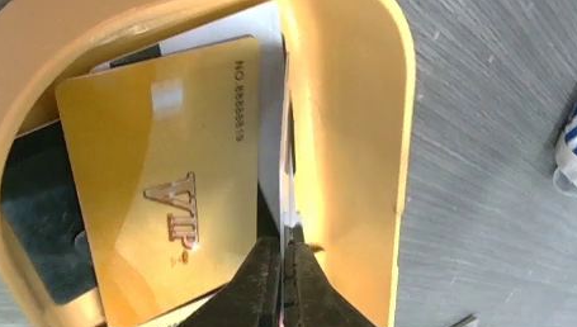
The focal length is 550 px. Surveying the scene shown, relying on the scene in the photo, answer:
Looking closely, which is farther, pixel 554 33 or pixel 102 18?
pixel 554 33

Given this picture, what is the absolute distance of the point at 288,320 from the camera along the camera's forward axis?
0.293ft

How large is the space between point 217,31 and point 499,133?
18.2 cm

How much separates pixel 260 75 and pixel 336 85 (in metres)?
0.022

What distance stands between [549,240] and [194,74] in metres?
0.341

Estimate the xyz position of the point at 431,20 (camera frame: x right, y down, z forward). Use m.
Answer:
(0.052, -0.051, 0.200)

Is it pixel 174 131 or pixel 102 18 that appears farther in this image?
pixel 174 131

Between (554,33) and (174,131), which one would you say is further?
(554,33)

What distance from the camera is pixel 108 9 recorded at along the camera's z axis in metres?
0.092

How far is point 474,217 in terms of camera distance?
30.0 centimetres

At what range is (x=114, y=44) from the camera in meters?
0.124

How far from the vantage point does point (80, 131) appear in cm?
12.8

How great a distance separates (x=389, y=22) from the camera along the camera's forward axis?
124 millimetres

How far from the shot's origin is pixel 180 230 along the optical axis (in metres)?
0.160

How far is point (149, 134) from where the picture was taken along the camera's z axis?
0.139 metres

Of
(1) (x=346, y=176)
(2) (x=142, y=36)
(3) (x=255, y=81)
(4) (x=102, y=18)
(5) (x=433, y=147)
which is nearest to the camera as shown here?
(4) (x=102, y=18)

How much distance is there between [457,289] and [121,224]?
0.248 metres

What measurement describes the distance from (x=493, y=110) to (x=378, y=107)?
13.2 cm

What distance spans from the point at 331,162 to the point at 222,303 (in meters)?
0.090

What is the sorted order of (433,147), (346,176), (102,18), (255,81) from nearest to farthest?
(102,18)
(255,81)
(346,176)
(433,147)

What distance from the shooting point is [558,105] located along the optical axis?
29.5cm

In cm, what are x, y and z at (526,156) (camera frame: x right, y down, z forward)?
(13.2, -0.4, 30.2)

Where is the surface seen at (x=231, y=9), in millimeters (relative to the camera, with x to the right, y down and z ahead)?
(-14, -38, 139)
